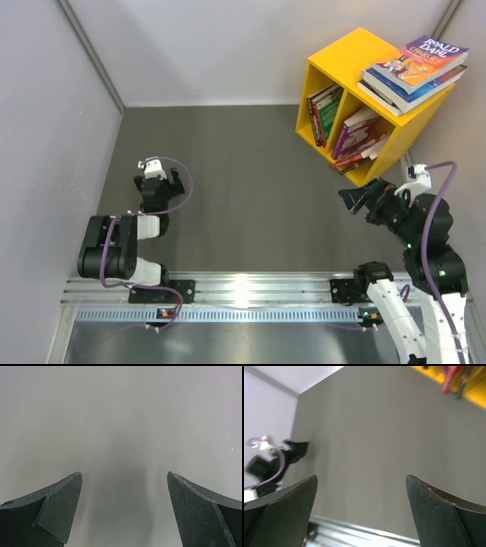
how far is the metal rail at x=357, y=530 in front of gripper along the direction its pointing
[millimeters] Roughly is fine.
~43 millimeters
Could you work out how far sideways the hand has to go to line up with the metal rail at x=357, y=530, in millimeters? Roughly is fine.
20 millimeters left
